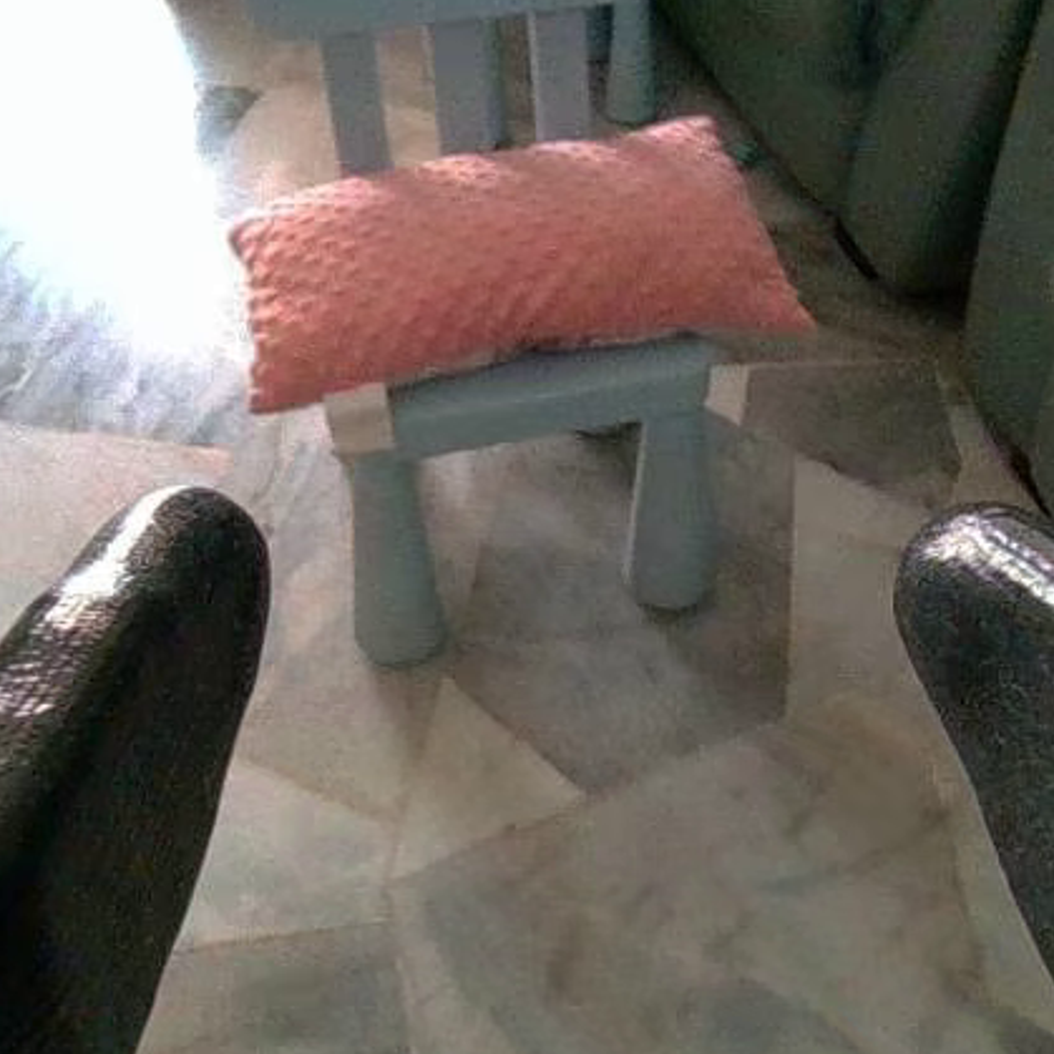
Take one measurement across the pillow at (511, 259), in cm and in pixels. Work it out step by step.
Real span ≈ 39.8 cm
Edge pixels: (249, 300), (758, 222)
Apparent span = sqrt((758 - 249)^2 + (300 - 222)^2) = 515 px
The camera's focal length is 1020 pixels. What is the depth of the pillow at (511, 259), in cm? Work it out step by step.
Distance = focal length * real span / apparent span = 1020 * 39.8 / 515 = 78.8 cm
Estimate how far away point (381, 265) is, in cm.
75.4
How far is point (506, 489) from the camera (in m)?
1.101
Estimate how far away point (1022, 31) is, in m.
0.935
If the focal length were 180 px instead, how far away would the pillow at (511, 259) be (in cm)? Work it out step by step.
Distance = focal length * real span / apparent span = 180 * 39.8 / 515 = 13.9 cm
